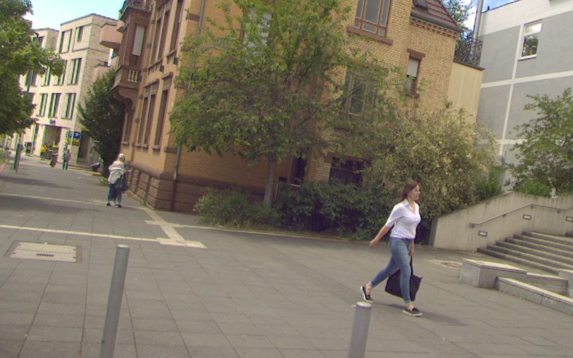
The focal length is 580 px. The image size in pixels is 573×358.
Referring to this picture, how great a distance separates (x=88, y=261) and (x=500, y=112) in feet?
94.0

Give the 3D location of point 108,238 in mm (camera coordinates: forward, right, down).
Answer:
(11385, -3372, 1096)

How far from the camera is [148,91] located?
86.2 ft

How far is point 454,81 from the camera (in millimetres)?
25872

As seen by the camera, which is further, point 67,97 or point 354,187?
point 67,97

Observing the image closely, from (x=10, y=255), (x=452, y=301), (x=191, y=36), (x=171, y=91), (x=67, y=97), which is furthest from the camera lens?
(x=67, y=97)

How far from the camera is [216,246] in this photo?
12.4m

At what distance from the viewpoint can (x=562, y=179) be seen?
21066 millimetres

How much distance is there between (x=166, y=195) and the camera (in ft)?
66.2

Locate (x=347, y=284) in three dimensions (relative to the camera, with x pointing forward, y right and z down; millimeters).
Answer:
(9543, 1018, 1676)

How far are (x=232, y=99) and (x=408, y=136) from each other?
22.1 feet

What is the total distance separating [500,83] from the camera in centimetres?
3287

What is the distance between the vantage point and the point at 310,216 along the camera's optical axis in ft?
55.0

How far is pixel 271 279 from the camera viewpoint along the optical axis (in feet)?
29.4

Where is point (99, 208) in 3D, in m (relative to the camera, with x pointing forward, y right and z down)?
(18.24, -5.65, 0.89)

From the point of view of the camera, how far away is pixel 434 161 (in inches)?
687

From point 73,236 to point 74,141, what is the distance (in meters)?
50.4

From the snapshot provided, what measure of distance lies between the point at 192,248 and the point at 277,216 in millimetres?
5350

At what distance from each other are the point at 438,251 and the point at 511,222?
306 centimetres

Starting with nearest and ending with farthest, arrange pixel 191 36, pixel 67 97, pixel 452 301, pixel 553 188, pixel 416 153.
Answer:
pixel 452 301 < pixel 191 36 < pixel 416 153 < pixel 553 188 < pixel 67 97

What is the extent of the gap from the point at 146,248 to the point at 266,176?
11.1 metres

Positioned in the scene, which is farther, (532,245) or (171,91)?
(171,91)

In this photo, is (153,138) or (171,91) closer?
(171,91)
